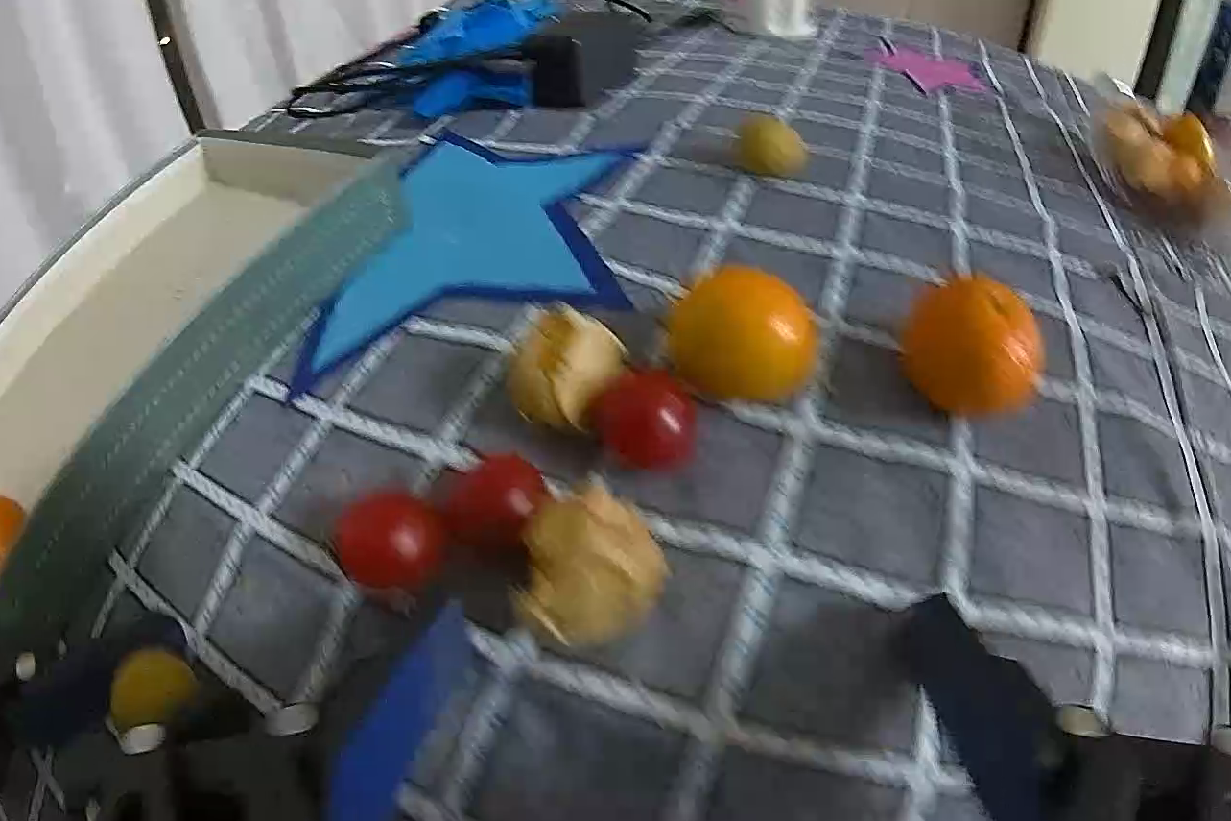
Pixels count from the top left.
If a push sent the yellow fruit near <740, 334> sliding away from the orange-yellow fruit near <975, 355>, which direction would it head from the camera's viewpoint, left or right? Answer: Left
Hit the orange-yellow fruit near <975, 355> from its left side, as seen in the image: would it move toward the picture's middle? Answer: No
